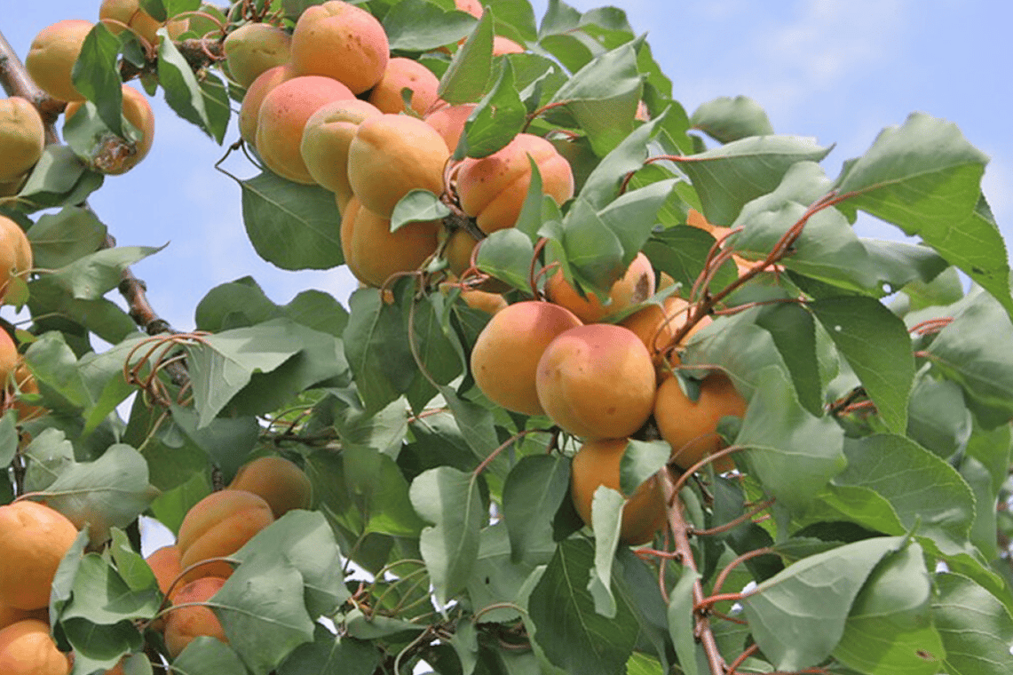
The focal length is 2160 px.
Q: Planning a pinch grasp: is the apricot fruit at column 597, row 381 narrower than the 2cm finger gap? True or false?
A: False.
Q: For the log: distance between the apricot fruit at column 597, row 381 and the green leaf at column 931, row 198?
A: 14.0cm.
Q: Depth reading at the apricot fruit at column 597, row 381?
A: 80.4cm.
